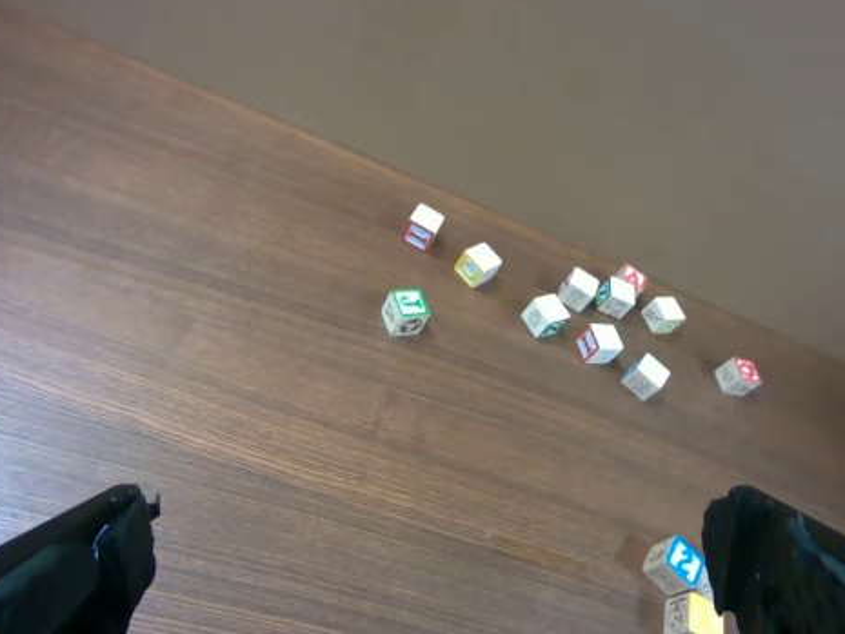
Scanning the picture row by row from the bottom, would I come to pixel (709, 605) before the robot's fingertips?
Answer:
Yes
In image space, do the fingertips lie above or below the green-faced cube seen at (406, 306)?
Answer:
Below
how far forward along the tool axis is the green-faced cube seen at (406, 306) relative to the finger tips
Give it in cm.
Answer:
About 38.7 cm
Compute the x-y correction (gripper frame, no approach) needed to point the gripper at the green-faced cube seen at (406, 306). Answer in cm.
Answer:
Left: 3.0 cm; down: 15.0 cm
